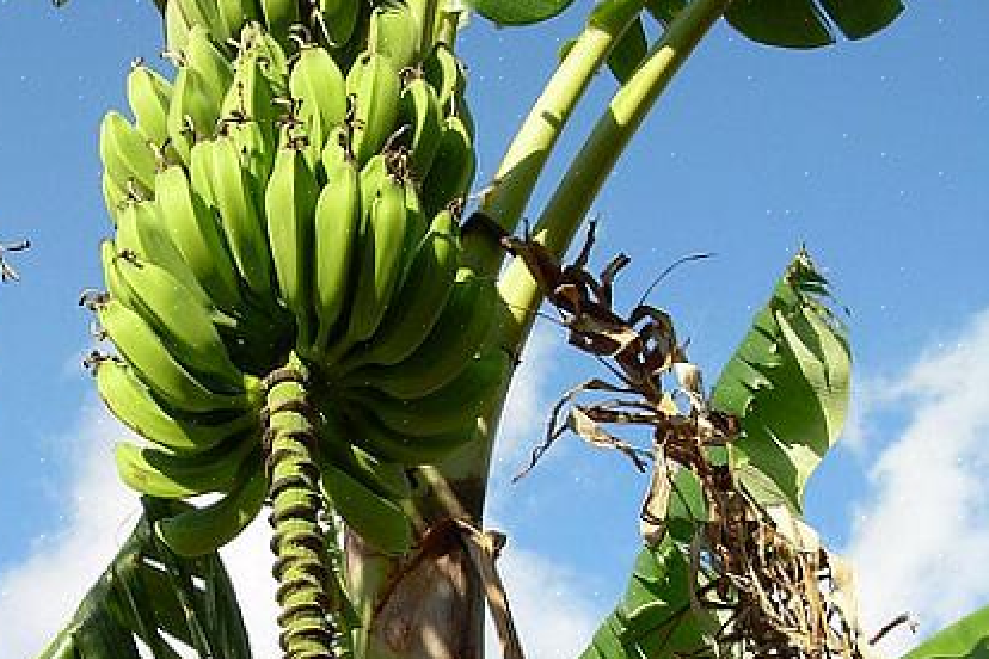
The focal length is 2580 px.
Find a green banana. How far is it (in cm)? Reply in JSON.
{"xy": [292, 232], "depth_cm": 201.9}
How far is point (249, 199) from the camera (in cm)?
206.9
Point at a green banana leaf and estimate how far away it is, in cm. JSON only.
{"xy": [660, 631], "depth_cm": 307.6}
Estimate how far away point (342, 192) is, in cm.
202.9
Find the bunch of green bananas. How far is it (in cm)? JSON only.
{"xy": [290, 230], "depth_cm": 202.1}
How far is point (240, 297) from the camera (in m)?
2.082
